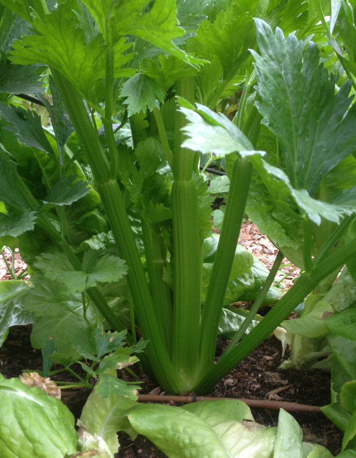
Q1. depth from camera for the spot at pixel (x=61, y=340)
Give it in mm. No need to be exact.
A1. 734 millimetres.

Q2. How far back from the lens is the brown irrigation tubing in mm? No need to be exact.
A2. 727 millimetres.

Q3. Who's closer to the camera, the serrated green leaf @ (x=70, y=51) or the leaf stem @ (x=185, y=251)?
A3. The serrated green leaf.

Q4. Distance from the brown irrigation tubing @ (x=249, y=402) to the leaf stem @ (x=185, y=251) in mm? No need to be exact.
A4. 181 millimetres.

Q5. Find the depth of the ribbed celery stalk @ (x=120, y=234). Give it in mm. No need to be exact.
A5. 696 millimetres.

